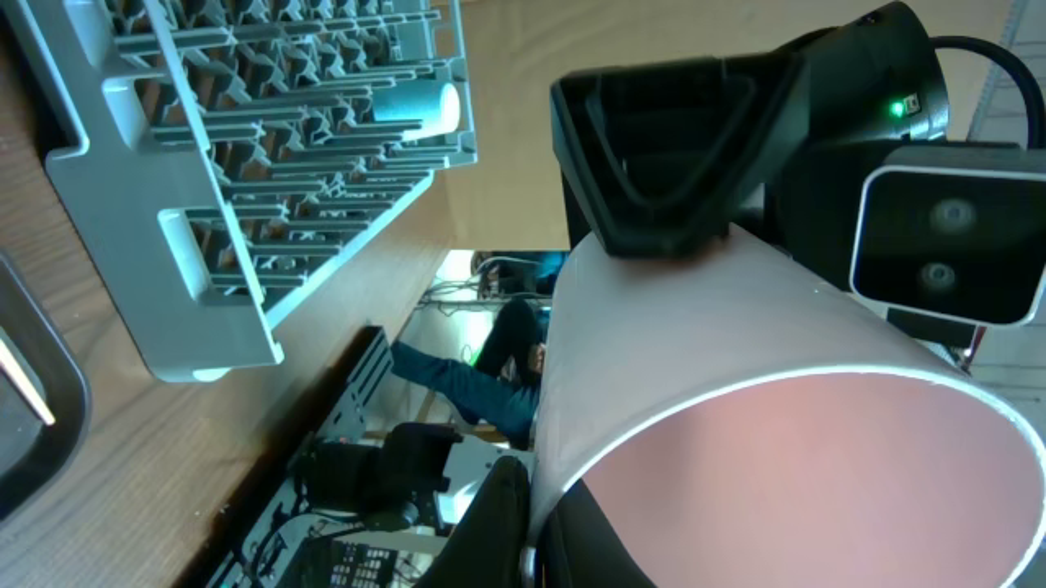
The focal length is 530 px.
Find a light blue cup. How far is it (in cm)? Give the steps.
Pixel: (414, 106)
Endpoints: (374, 116), (458, 102)
Apparent size = √((458 − 374)² + (116 − 102)²) = 85 px
Actual size ≈ 10.2 cm
Distance = focal length × actual size / apparent size = 530 × 10.2 / 85 = 63.6 cm
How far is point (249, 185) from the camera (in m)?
0.41
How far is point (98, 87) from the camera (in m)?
0.27
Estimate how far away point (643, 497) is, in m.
0.12
